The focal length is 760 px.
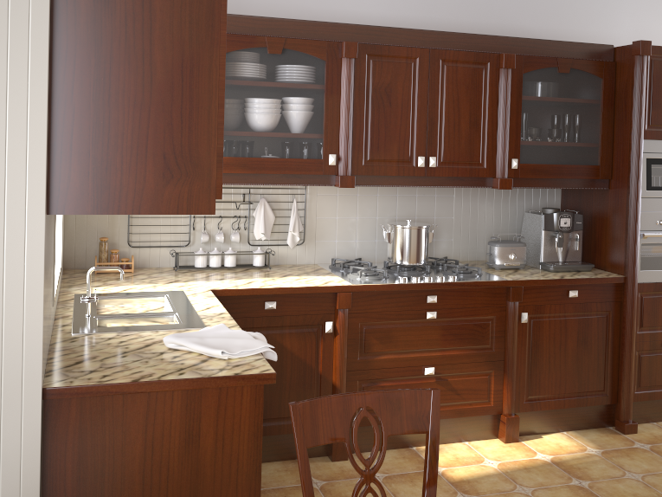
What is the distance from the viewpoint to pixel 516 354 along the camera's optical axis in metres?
3.89

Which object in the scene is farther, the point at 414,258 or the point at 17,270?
the point at 414,258

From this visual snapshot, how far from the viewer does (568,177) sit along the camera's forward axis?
4008mm

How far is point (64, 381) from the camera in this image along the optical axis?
2.08m

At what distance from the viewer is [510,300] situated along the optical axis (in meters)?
3.82

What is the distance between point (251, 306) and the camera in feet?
11.4

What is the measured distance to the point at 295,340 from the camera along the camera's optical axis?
3548 millimetres

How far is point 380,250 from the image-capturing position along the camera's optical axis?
4241 mm

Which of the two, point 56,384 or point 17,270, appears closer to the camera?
point 17,270

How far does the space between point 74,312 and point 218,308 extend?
20.6 inches

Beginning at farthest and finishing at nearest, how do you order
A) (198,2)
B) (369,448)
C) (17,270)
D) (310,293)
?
(369,448)
(310,293)
(198,2)
(17,270)

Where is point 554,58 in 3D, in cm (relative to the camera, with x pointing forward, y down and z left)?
(389, -98, -116)

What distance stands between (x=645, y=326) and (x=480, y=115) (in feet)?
4.78

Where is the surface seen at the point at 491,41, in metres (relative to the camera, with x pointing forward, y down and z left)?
(3.79, -1.04, -0.81)

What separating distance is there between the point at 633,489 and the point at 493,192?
1706 mm

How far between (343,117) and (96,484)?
2032mm

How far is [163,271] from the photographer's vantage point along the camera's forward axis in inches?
148

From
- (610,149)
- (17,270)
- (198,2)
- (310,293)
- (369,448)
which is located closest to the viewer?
(17,270)

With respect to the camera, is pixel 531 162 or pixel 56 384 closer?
pixel 56 384

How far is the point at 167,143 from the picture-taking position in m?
2.05

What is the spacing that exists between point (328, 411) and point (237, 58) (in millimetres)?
2186

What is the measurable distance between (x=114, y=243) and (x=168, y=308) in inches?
34.8

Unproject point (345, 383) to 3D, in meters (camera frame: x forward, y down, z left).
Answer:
(3.64, 0.62, -0.07)
